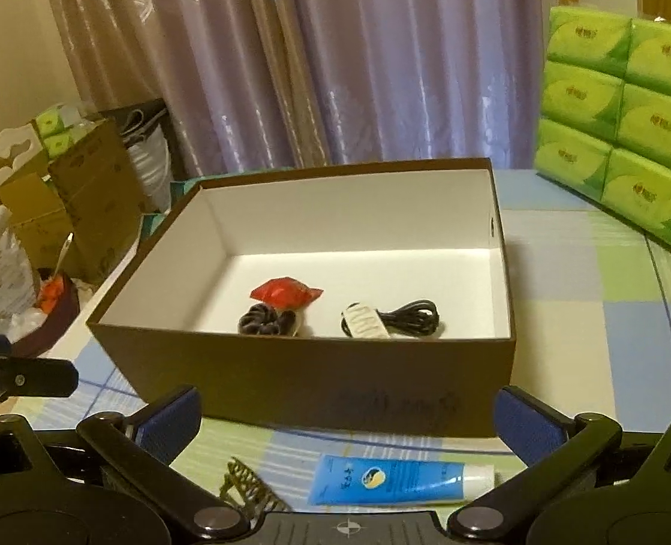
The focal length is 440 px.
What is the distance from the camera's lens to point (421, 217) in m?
0.492

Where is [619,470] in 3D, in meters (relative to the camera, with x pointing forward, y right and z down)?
(0.074, 0.059, 0.041)

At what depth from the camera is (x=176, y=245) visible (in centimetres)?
48.4

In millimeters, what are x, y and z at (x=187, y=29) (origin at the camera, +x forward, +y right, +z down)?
(1393, -537, -879)

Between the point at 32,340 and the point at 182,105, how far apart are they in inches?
41.54

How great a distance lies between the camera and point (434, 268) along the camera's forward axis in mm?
495

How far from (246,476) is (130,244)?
48.38 inches

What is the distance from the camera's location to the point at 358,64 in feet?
4.626

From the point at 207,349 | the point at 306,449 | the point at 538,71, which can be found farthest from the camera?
the point at 538,71

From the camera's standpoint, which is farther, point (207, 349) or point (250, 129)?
point (250, 129)

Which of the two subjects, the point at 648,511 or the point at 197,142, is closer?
the point at 648,511

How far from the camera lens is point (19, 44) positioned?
4.452 feet

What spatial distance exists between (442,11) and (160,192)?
117.5 centimetres

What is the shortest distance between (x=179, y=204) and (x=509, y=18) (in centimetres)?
118.7

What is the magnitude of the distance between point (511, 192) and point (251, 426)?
0.461 meters

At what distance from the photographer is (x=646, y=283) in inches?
15.97

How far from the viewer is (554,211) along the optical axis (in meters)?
0.538

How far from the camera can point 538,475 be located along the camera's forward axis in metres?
0.066

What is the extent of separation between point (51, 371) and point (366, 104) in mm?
1485

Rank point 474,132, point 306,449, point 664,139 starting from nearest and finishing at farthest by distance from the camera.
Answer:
point 306,449, point 664,139, point 474,132

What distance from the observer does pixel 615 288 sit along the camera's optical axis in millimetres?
413

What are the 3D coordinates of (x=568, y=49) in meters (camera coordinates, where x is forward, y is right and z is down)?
(0.476, 0.301, -0.293)
